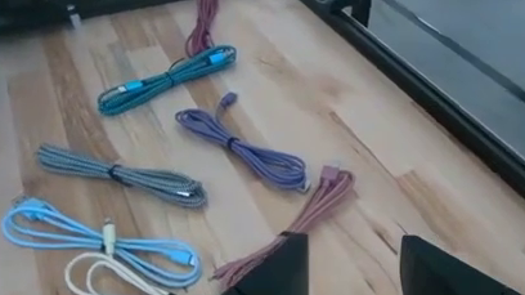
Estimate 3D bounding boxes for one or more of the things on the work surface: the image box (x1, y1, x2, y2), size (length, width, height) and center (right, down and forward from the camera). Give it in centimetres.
1. purple cable: [175, 93, 309, 192], [15.8, 4.9, 1.5], [-1.3, -0.3, 42.4] cm

